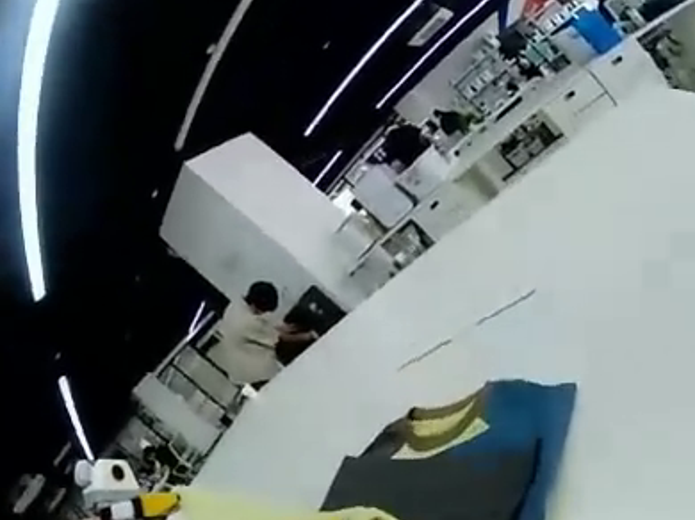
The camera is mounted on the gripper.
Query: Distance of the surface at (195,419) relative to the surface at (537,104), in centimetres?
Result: 595.4 centimetres
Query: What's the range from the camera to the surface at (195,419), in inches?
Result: 205.3 inches
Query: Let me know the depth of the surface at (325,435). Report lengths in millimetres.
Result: 655 millimetres
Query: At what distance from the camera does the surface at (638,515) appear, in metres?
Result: 0.131 metres
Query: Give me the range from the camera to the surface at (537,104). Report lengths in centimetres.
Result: 208.7 centimetres
